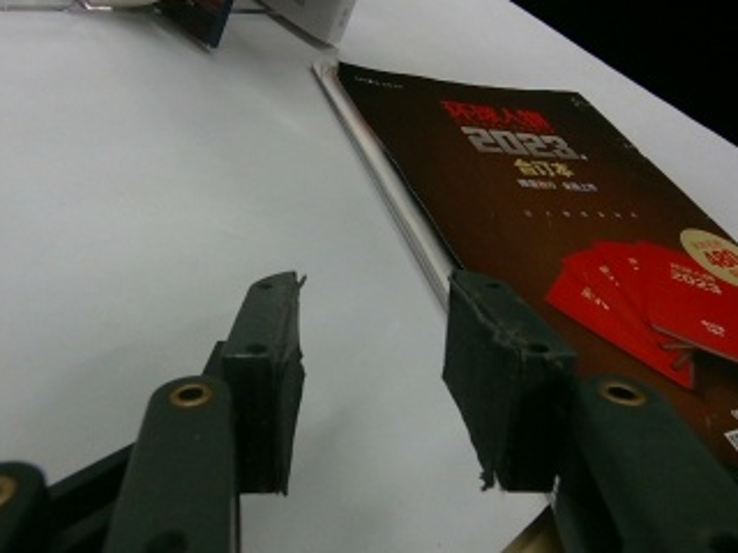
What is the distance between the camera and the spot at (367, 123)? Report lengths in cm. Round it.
26 cm.
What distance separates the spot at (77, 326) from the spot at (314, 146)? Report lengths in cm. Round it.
14 cm.
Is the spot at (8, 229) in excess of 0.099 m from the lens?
Yes.
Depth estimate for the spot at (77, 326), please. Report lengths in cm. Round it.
14 cm.
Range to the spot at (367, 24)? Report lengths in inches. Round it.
15 in.
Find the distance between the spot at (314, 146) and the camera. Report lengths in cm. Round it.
24 cm.
